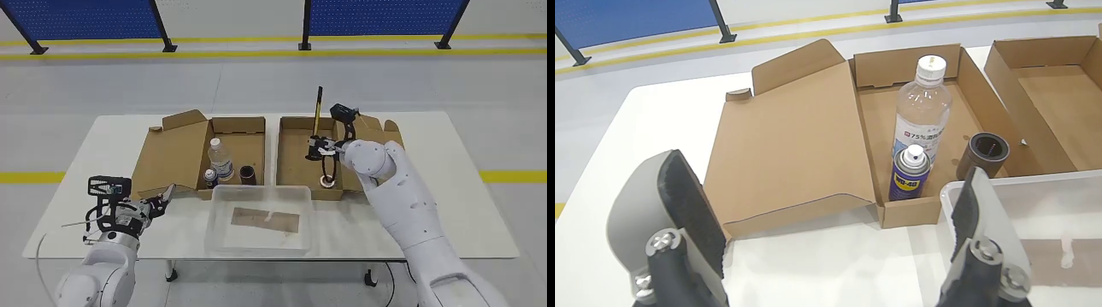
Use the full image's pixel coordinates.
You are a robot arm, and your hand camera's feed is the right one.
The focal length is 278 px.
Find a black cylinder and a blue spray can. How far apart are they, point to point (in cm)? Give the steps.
Black cylinder: at (984, 155), depth ≈ 35.2 cm
Blue spray can: at (907, 173), depth ≈ 32.1 cm
Offset across the image ≈ 11.0 cm
Depth offset = 35.2 - 32.1 = 3.1 cm
Distance = √(offset across the image² + depth offset²) = √(11.0² + 3.1²) = 11.4 cm
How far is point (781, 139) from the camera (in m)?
0.454
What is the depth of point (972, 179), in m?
0.110
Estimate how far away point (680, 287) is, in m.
0.072
